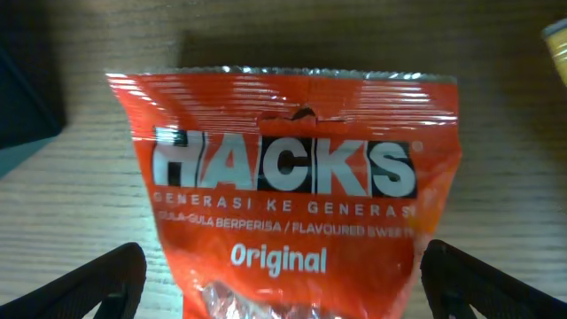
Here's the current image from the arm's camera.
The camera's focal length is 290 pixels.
To line the gripper up with the packet at (292,168), it should move 0 centimetres to the right and 3 centimetres up.
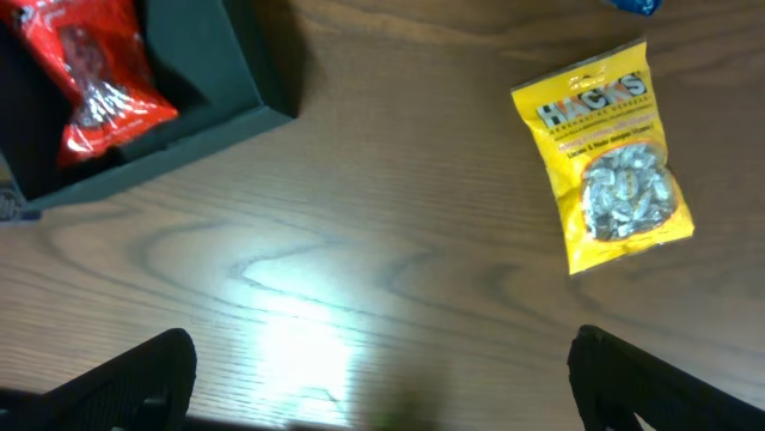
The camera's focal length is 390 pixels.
To line the gripper up with the container at (257,72), it should move 9 centimetres to the left and 5 centimetres up.
